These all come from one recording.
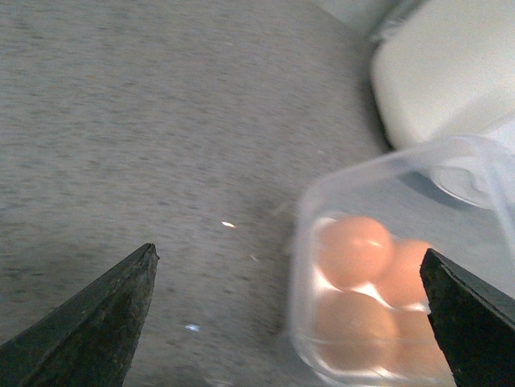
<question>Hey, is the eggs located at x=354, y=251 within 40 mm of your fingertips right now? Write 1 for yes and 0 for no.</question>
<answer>0</answer>
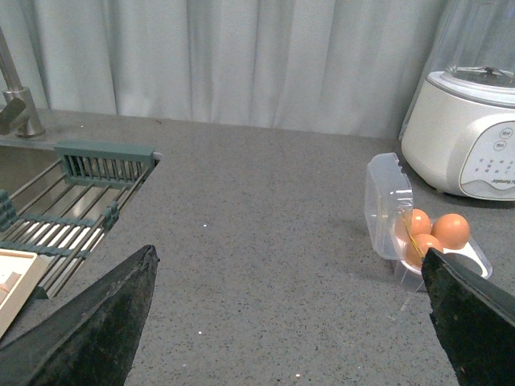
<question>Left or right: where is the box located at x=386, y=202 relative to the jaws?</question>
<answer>right</answer>
